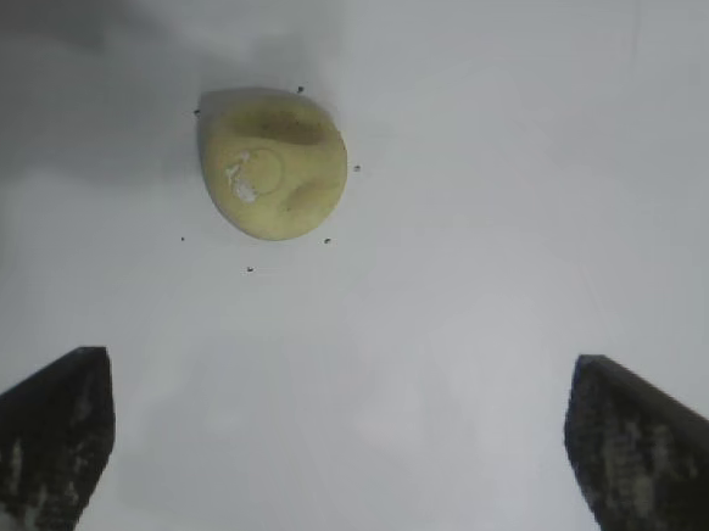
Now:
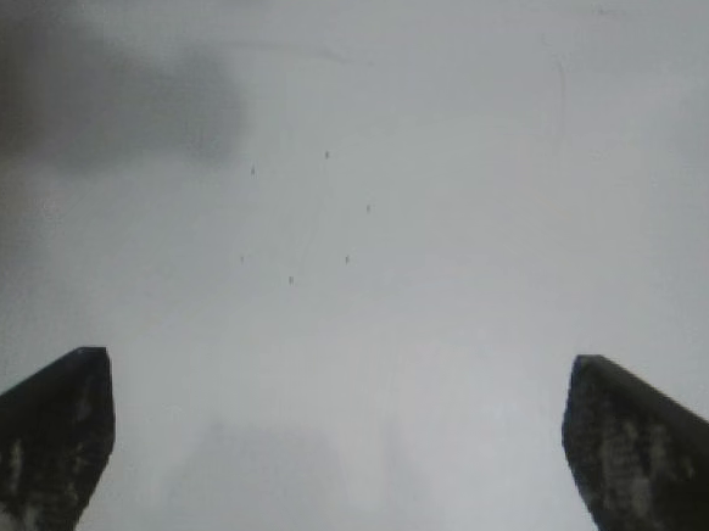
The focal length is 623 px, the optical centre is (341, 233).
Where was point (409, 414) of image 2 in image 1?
[398, 470]
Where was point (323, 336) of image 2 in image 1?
[284, 372]
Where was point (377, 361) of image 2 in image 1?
[355, 403]
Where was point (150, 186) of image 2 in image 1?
[47, 174]
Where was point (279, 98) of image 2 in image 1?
[221, 50]
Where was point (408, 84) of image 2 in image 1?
[400, 31]
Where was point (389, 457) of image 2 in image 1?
[370, 524]
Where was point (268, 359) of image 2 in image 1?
[212, 402]
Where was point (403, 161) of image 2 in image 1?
[393, 138]
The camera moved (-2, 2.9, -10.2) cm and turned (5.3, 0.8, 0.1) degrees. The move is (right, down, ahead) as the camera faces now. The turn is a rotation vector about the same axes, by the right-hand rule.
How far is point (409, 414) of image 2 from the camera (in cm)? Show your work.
In image 1: (398, 470)
Lens distortion: small
With the camera's turn undone = (398, 470) rotated by (-5.3, -0.8, -0.1) degrees = (392, 538)
Parallax in y = 538 - 414 = 124 px
Pixels from centre = 538 - 233 = 305 px
Depth = (focal length · move down - pixels from centre · move ahead) / parallax = (623 · 2.9 - 305 · (-10.2)) / 124 = (1806.7 - (-3111)) / 124 = 4917.7 / 124 = 39.7 cm
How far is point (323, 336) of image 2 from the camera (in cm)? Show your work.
In image 1: (284, 372)
Lens distortion: small
With the camera's turn undone = (284, 372) rotated by (-5.3, -0.8, -0.1) degrees = (274, 434)
Parallax in y = 434 - 336 = 98 px
Pixels from centre = 434 - 233 = 201 px
Depth = (focal length · move down - pixels from centre · move ahead) / parallax = (623 · 2.9 - 201 · (-10.2)) / 98 = (1806.7 - (-2050.2)) / 98 = 3856.9 / 98 = 39.4 cm
